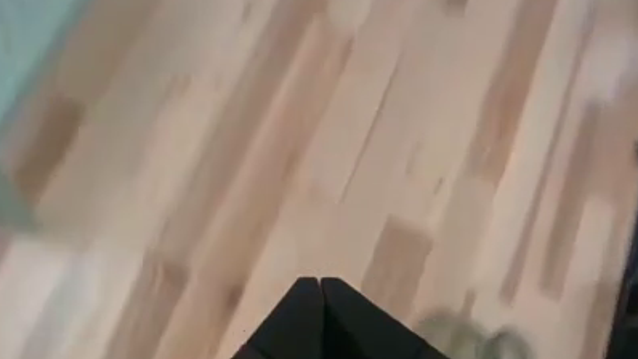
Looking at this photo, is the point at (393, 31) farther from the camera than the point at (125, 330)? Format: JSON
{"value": true}

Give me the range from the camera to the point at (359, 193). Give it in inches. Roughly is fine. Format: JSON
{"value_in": 18}

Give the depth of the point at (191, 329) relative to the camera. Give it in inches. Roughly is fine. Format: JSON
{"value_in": 16}

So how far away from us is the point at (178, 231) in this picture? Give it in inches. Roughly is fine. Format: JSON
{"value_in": 17}

